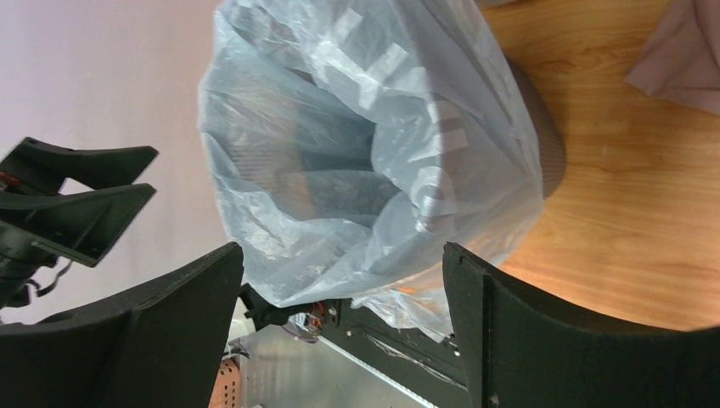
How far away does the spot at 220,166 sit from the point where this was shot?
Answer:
Approximately 35.8 cm.
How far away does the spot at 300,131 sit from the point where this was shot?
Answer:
Approximately 37.4 cm.
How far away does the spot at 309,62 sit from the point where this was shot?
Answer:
Approximately 21.7 cm.
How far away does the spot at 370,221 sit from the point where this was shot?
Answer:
Approximately 31.8 cm.
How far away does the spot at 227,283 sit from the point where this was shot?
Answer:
Approximately 13.0 cm.
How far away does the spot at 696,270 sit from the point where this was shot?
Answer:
Approximately 33.7 cm.
